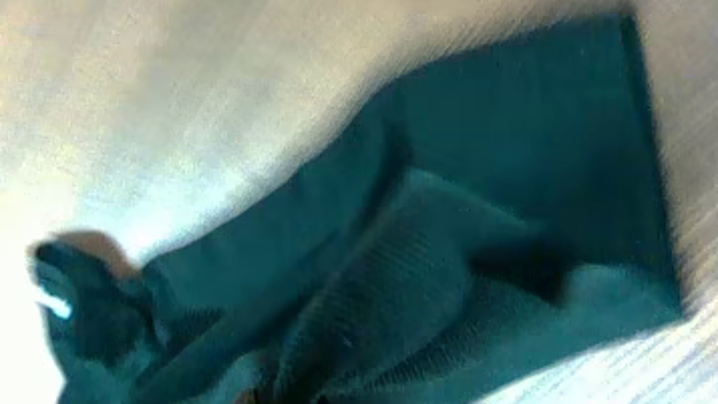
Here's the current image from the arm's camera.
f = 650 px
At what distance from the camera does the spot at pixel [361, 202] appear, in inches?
14.7 inches
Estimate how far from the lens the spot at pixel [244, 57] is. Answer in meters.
0.405 meters
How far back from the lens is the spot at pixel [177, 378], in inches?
18.2 inches
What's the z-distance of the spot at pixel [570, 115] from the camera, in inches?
12.4 inches
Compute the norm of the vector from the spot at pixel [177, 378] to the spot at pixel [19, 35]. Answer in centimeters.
31.0 centimeters
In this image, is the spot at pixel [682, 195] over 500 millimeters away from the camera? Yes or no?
No
